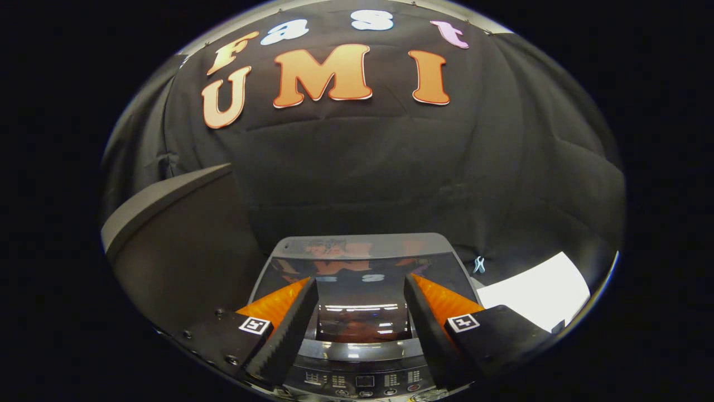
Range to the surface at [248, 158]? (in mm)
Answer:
649 mm
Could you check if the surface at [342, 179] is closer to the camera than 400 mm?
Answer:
no
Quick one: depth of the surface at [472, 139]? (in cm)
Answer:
62.9 cm
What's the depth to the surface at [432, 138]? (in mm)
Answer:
631 mm
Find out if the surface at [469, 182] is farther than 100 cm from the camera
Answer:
no
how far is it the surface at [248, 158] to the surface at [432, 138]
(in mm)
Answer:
763 mm
